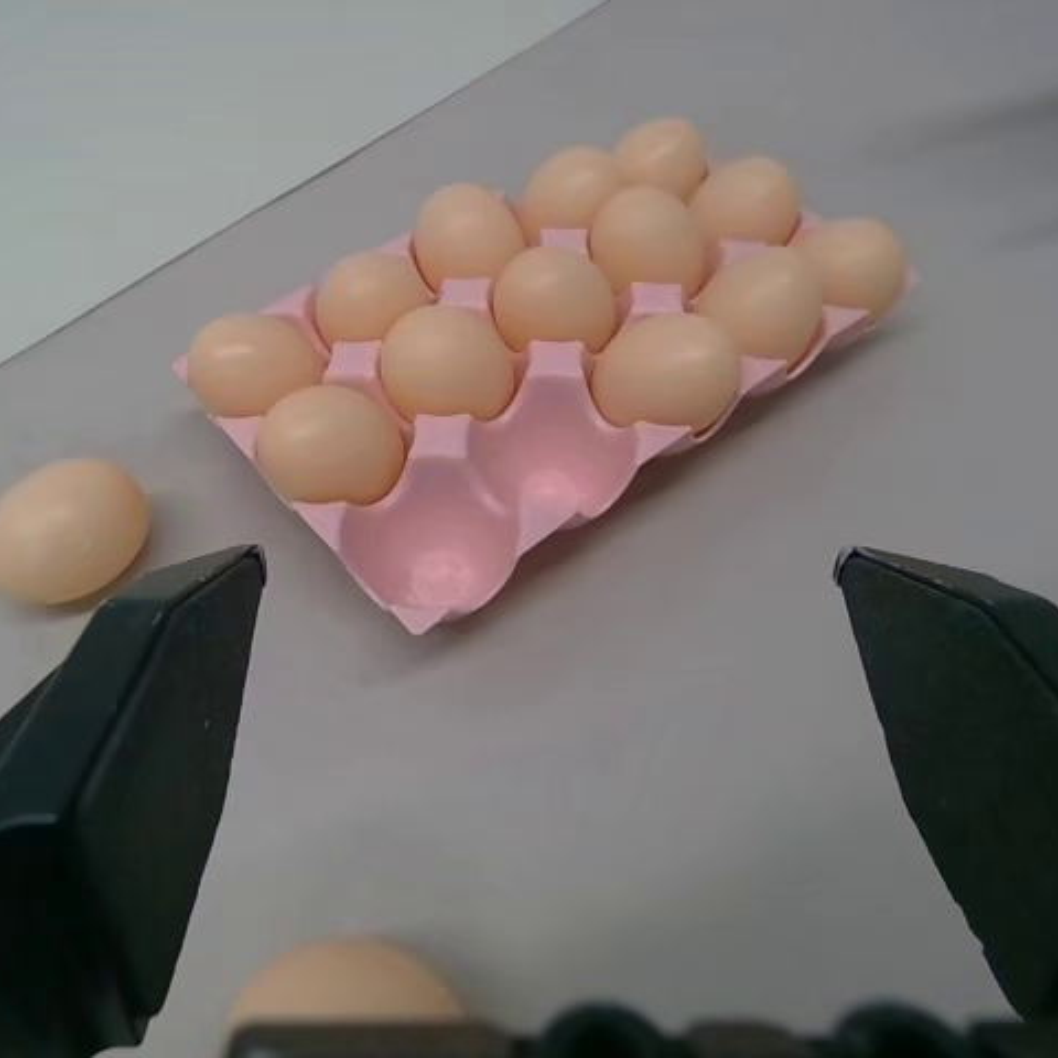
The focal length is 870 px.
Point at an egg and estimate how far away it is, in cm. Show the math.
Pixel: (69, 523)
Edges: (63, 461), (63, 600)
Span in pixels = 600 - 461 = 139 px
Physical span ~ 3.9 cm
Distance from the camera = focal length * physical span / span in pixels = 870 * 3.9 / 139 = 24.4 cm
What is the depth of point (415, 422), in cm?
25.3
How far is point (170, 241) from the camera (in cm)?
36.7
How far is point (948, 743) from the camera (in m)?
0.08
